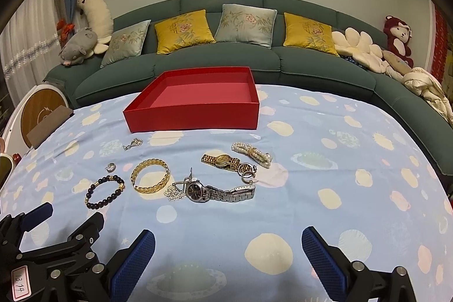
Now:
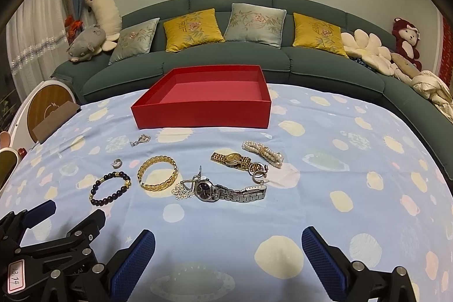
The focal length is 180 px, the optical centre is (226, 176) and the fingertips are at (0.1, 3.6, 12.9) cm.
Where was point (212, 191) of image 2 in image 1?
[202, 192]
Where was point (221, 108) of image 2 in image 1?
[210, 111]
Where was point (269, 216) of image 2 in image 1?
[258, 214]
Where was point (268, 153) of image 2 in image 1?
[256, 154]
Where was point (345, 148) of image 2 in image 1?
[333, 147]
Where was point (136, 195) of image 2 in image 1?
[130, 197]
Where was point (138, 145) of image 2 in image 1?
[130, 149]
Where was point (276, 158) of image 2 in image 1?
[265, 158]
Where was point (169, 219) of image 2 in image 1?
[162, 220]
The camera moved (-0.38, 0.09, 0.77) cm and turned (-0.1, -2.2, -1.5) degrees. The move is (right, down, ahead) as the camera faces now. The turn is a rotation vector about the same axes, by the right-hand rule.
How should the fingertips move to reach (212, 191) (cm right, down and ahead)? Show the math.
In image 1: (202, 192)
Lens distortion: small
Without the rotation = (202, 192) rotated by (0.1, 2.2, 1.5) degrees = (209, 191)
Shift in x = 209 - 212 = -3 px, too small to triangulate
Depth by eye ≈ 19.3 cm
Right of the camera = (x - centre x) · depth / focal length = (212 - 226) · 19.3 / 180 = -1.5 cm
Down from the camera = (y - centre y) · depth / focal length = (191 - 176) · 19.3 / 180 = 1.6 cm
Offset = (right, down, depth) - fingertips = (-1.5, 1.6, 19.3) - (0.1, 3.6, 12.9) = (-1.6, -2.0, 6.4) cm
Would closing now pinch that exact spot? no
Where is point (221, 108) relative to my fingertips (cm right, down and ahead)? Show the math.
In image 1: (210, 111)
Lens distortion: small
Without the rotation = (210, 111) rotated by (0.1, 2.2, 1.5) degrees = (219, 111)
Shift in y = 111 - 108 = 3 px, too small to triangulate
Depth by eye ≈ 26.5 cm
Right of the camera ≈ -0.9 cm
Down from the camera ≈ -10.5 cm
Offset = (right, down, depth) - fingertips = (-0.9, -10.5, 26.5) - (0.1, 3.6, 12.9) = (-1.0, -14.1, 13.6) cm
Would closing now pinch that exact spot? no
